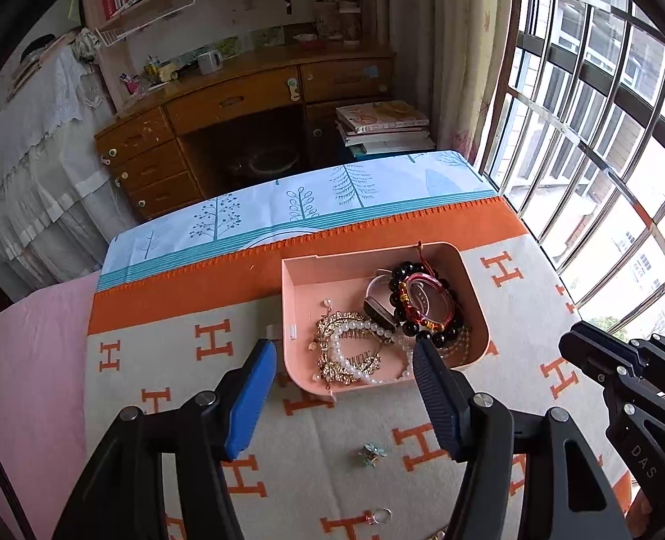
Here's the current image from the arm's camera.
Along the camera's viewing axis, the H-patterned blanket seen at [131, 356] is 26.9 centimeters out.
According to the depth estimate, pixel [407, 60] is 73.8 centimeters from the camera.
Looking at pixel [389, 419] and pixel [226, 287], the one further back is pixel [226, 287].
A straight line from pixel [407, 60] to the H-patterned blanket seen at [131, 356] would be 109.0 centimeters long.
